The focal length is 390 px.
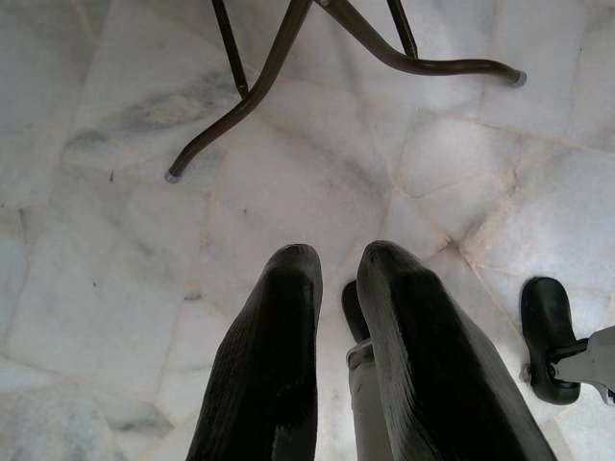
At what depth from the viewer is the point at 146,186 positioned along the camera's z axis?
0.739 m

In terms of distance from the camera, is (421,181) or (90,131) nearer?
(421,181)

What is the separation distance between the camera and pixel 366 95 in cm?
70.3

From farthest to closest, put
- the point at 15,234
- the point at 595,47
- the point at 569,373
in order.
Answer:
the point at 15,234
the point at 595,47
the point at 569,373

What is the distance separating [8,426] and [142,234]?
44.0 centimetres

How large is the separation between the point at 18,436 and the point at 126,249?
1.318ft

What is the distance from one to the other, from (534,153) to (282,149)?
1.445ft

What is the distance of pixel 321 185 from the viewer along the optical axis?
0.698m

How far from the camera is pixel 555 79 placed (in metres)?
0.675

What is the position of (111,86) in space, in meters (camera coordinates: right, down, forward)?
(-0.415, -0.299, 0.798)

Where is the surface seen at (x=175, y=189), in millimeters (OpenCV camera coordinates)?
(-258, -78, 730)

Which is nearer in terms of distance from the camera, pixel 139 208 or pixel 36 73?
pixel 139 208

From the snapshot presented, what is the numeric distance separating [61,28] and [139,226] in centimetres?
51.4

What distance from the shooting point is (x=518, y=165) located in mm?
666

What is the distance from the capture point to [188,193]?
28.59 inches

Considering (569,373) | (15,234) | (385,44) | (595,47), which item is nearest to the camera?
(385,44)

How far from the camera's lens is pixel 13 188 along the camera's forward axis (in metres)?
0.786

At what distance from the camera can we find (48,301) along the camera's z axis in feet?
2.442

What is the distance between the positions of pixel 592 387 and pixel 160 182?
2.678 ft

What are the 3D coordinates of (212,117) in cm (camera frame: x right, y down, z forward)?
(-18.9, -21.6, 73.6)

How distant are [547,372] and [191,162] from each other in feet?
2.285

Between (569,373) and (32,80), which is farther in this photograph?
(32,80)

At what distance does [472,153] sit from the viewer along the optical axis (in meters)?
0.675
